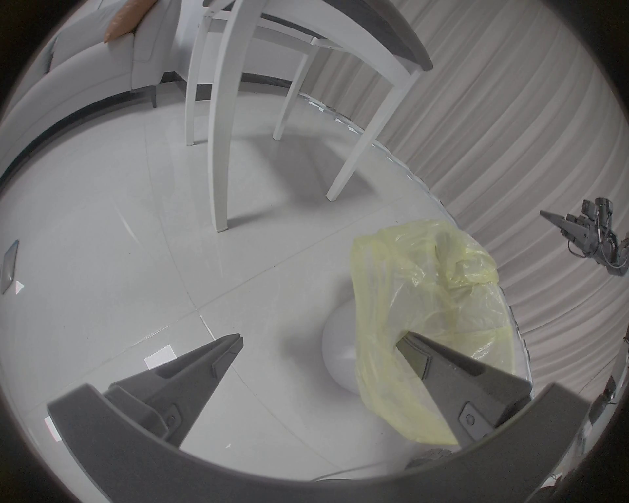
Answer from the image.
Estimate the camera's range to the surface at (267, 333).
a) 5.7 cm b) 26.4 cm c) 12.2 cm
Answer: b)
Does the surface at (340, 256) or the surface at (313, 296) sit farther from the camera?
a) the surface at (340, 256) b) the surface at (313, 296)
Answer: a)
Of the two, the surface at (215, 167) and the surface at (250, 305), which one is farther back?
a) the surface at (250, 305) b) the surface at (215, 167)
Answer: a)
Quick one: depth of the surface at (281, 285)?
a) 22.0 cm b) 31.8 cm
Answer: b)
